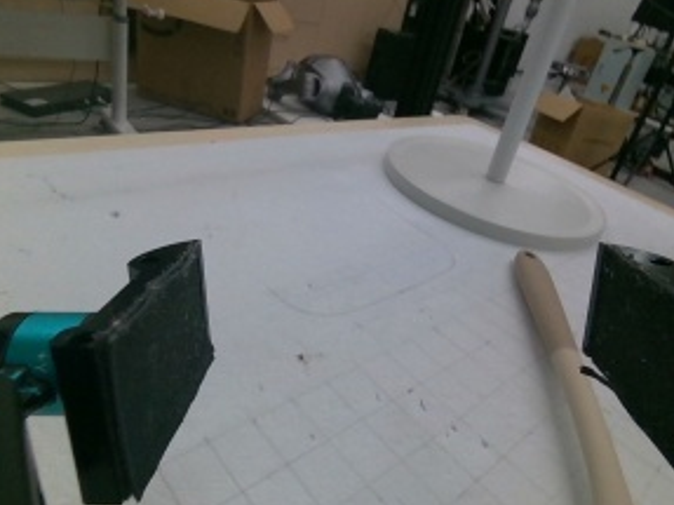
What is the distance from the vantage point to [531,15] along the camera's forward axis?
11.933 feet

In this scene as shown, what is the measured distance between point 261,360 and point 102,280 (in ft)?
0.310

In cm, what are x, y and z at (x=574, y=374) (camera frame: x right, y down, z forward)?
(12.1, 6.2, 25.8)

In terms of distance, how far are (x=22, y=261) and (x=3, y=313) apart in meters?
0.040

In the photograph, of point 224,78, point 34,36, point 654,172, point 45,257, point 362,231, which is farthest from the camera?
point 654,172

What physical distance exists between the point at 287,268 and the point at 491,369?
127mm

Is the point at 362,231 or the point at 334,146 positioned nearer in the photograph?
the point at 362,231

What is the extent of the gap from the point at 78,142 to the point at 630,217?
0.523m

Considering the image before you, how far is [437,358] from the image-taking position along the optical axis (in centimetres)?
26.2

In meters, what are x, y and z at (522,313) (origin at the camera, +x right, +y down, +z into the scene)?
(0.115, 0.038, 0.314)

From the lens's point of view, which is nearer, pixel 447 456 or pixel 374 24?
pixel 447 456

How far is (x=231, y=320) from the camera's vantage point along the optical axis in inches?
9.98

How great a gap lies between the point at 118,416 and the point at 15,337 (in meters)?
0.023

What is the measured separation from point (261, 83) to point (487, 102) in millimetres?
1945

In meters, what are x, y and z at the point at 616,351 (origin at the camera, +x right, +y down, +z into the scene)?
(0.051, 0.018, 0.092)

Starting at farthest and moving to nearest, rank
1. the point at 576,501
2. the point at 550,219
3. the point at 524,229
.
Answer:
1. the point at 550,219
2. the point at 524,229
3. the point at 576,501

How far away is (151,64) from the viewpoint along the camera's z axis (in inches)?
92.25

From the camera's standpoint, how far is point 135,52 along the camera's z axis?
2364 millimetres

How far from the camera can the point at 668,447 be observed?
0.078m

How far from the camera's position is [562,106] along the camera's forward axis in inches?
109.20

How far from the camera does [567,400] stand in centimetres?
24.9

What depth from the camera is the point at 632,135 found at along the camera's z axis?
9.343ft

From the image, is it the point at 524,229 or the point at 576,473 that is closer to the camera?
the point at 576,473
